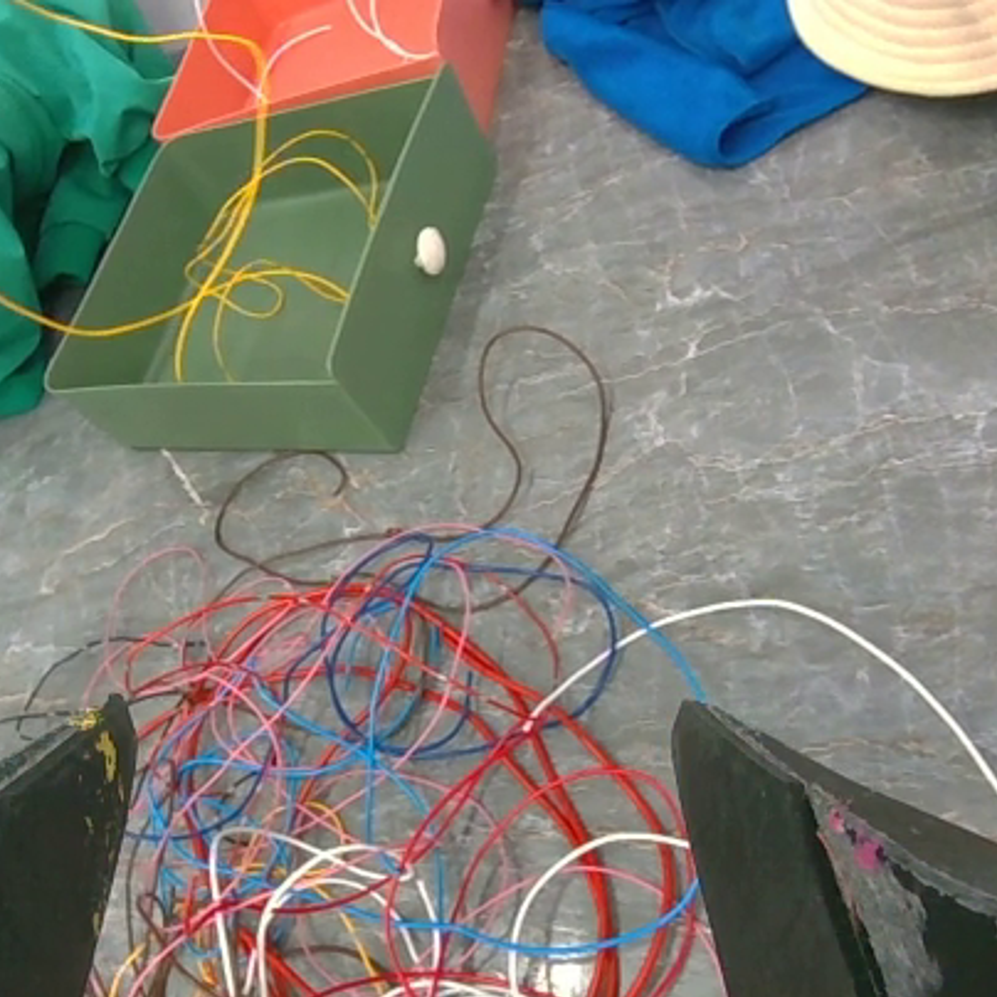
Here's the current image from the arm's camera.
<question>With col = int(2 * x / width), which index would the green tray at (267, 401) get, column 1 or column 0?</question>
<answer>column 0</answer>
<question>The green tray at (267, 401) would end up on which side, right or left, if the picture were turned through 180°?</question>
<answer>right</answer>
